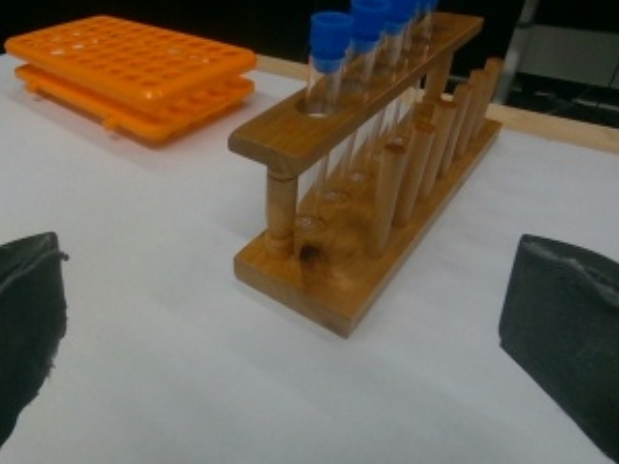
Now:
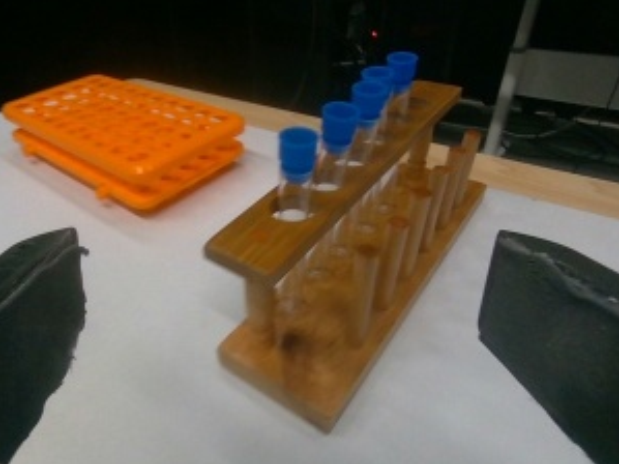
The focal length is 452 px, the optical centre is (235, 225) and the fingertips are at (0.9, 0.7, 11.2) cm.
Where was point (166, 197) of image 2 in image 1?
[176, 129]
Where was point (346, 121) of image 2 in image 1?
[377, 11]
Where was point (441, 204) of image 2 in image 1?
[462, 125]
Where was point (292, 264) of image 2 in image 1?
[322, 153]
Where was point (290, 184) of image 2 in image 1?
[319, 80]
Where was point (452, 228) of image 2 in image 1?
[468, 159]
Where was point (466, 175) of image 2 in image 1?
[486, 102]
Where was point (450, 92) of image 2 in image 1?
[472, 21]
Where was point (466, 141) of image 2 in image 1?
[489, 66]
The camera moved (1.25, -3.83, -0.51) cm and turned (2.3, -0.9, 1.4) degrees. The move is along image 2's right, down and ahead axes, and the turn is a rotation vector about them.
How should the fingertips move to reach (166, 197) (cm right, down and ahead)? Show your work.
In image 1: (176, 129)
Lens distortion: small
Without the rotation = (176, 129) rotated by (-2.3, 0.9, -1.4) degrees = (182, 149)
Parallax in y = 149 − 197 = -48 px
Pixels from centre = 149 − 225 = -76 px
Depth = (focal length × move down − pixels from centre × move ahead) / parallax = (452 × (-3.83) − (-76) × (-0.51)) / (-48) = (-1731.16 − 38.76) / (-48) = -1769.92 / (-48) = 36.9 cm
Right of the camera = (x − centre x) × depth / focal length = (166 − 235) × 36.9 / 452 = -5.6 cm
Down from the camera = (y − centre y) × depth / focal length = (197 − 225) × 36.9 / 452 = -2.3 cm
Offset = (right, down, depth) − fingertips = (-5.6, -2.3, 36.9) − (0.9, 0.7, 11.2) = (-6.5, -3.0, 25.7) cm
Between the fingers? no
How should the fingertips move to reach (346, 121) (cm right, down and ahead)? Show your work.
In image 1: (377, 11)
Lens distortion: small
Without the rotation = (377, 11) rotated by (-2.3, 0.9, -1.4) degrees = (377, 28)
Parallax in y = 28 − 121 = -93 px
Pixels from centre = 28 − 225 = -197 px
Depth = (focal length × move down − pixels from centre × move ahead) / parallax = (452 × (-3.83) − (-197) × (-0.51)) / (-93) = (-1731.16 − 100.47) / (-93) = -1831.63 / (-93) = 19.7 cm
Right of the camera = (x − centre x) × depth / focal length = (346 − 235) × 19.7 / 452 = 4.8 cm
Down from the camera = (y − centre y) × depth / focal length = (121 − 225) × 19.7 / 452 = -4.5 cm
Offset = (right, down, depth) − fingertips = (4.8, -4.5, 19.7) − (0.9, 0.7, 11.2) = (3.9, -5.2, 8.5) cm
Between the fingers? no
